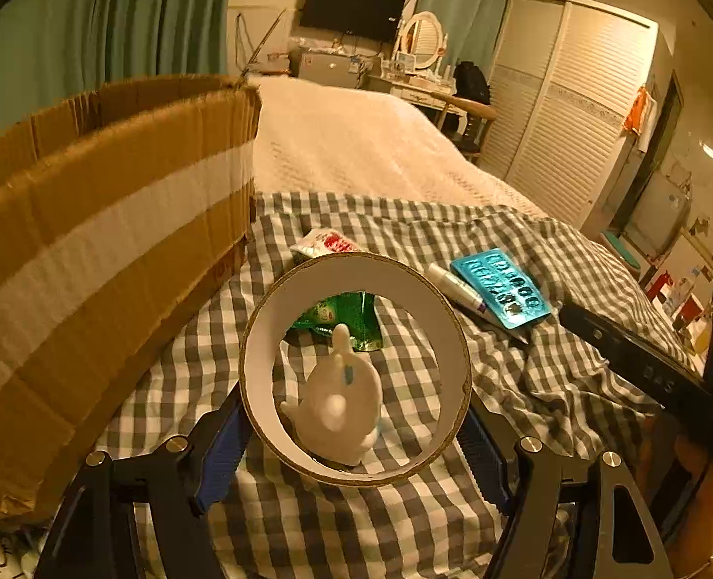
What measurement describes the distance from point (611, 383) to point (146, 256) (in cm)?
35.7

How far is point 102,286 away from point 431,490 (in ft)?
0.618

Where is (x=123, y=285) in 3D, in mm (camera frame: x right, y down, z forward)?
(-101, -3, 105)

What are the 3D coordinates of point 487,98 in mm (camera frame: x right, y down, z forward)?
(1131, -1669, 2110)

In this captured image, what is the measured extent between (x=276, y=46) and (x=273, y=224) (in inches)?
86.21

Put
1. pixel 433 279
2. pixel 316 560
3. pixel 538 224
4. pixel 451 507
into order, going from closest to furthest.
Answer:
pixel 316 560, pixel 451 507, pixel 433 279, pixel 538 224

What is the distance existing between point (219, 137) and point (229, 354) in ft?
0.430

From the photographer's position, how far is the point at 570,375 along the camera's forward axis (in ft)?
0.704

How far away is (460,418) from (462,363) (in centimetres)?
2.0

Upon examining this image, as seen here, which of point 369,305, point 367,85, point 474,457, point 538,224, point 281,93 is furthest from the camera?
point 367,85

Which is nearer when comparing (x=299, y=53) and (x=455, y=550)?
(x=455, y=550)

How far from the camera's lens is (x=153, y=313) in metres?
0.133

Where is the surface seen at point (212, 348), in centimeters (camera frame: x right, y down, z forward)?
(-9.4, 3.8, 18.1)

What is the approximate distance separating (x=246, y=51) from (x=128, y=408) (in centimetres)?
234.3

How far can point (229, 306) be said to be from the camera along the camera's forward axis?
0.207 metres

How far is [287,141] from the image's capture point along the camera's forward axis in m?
0.361

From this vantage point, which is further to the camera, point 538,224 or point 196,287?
point 538,224

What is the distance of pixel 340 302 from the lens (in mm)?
212

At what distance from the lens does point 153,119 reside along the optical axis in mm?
88

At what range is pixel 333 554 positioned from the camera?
108 mm

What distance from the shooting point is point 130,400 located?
0.142m

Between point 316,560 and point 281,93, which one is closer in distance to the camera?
point 316,560

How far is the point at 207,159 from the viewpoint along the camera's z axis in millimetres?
135
